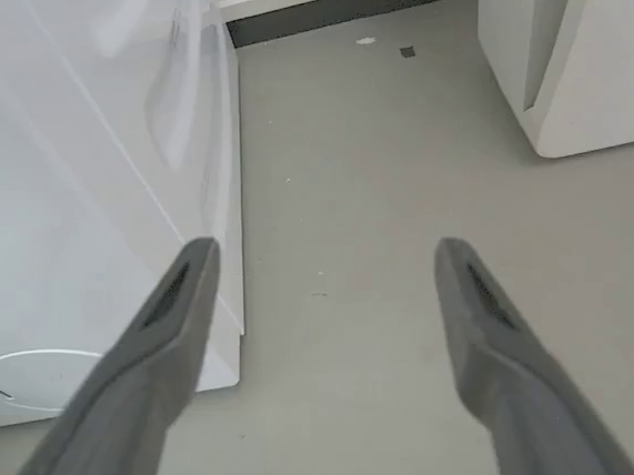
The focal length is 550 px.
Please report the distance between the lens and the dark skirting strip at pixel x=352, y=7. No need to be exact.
Depth: 750 mm.
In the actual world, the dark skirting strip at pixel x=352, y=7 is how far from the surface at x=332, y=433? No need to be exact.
Around 574 mm, point to point.
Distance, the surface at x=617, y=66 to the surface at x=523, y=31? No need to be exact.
Around 84 mm.
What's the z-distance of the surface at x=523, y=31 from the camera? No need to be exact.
It's 468 mm away.
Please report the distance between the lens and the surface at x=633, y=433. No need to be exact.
It's roughly 380 mm from the lens.
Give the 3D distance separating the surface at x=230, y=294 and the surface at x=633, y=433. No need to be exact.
313 mm
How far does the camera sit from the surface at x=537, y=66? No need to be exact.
Maybe 472 mm.
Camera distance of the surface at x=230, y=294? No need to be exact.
The depth is 449 mm.
